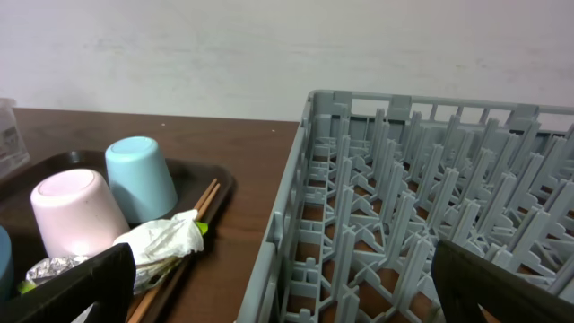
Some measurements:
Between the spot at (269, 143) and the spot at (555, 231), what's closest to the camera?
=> spot at (555, 231)
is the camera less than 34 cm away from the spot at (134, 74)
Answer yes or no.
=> No.
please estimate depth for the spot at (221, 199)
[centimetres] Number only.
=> 37.3
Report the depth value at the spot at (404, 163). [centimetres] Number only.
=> 45.4
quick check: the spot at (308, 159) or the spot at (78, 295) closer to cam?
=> spot at (78, 295)
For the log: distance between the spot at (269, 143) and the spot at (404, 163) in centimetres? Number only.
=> 23.1
